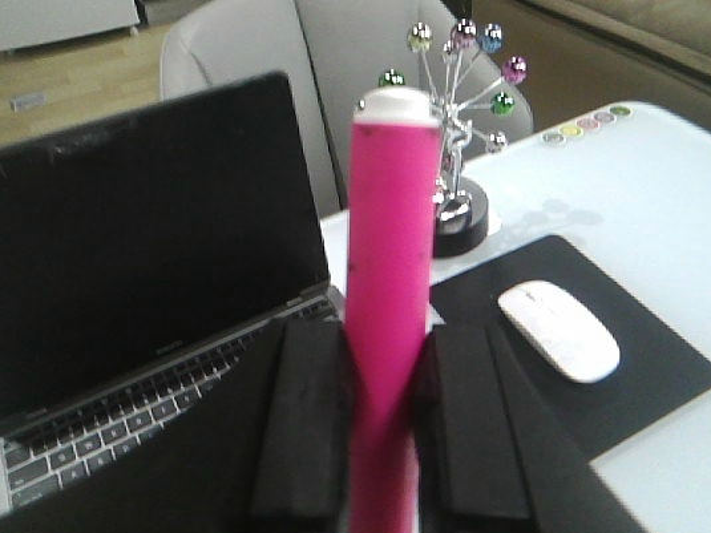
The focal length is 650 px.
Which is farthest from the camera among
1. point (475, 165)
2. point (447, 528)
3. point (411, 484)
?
point (475, 165)

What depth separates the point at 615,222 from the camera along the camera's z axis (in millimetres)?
666

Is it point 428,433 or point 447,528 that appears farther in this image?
point 428,433

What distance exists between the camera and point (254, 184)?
20.94 inches

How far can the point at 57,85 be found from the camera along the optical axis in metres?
2.66

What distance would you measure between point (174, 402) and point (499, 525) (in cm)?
49.2

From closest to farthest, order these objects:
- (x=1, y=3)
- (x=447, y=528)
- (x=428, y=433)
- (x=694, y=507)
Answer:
(x=447, y=528) → (x=428, y=433) → (x=694, y=507) → (x=1, y=3)

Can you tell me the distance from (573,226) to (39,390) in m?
0.51

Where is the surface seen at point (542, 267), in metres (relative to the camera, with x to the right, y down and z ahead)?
(0.181, 0.001, 0.623)

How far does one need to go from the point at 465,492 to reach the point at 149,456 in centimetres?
3.6

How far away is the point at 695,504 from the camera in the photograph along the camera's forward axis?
1.478ft

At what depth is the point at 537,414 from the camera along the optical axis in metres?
0.09

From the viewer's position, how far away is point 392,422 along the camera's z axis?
0.11 metres

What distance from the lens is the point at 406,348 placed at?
0.11 metres

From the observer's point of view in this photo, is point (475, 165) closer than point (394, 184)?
No

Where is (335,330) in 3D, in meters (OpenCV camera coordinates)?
(-0.003, 0.011, 0.111)

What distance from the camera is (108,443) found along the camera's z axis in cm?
51.0

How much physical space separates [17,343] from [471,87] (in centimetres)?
58.1

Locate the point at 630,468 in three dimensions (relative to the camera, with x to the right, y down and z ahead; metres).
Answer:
(0.197, 0.144, 0.473)

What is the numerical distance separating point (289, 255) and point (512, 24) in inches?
45.05

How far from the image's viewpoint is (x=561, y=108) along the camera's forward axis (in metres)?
1.44

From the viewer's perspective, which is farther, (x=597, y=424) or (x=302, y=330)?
(x=597, y=424)

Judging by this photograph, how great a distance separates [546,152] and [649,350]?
0.30m
